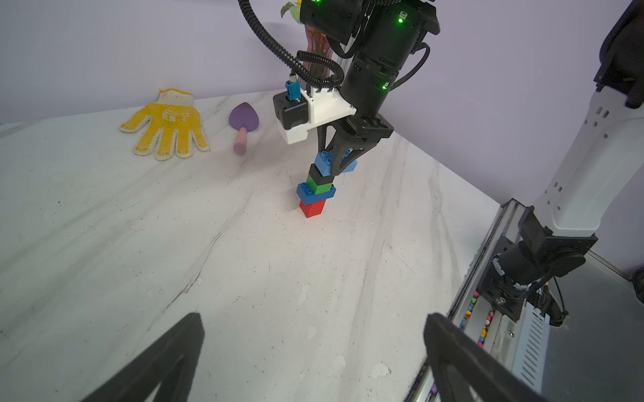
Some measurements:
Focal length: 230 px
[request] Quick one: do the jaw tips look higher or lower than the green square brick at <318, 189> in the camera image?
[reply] In the camera image, the jaw tips appear lower than the green square brick at <318, 189>.
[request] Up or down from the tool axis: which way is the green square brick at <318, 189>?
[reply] Go down.
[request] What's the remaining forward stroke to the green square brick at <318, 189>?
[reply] Around 28.3 cm to go.
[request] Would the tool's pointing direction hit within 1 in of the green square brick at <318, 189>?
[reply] No.
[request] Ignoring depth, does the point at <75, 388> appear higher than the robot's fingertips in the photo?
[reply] No.
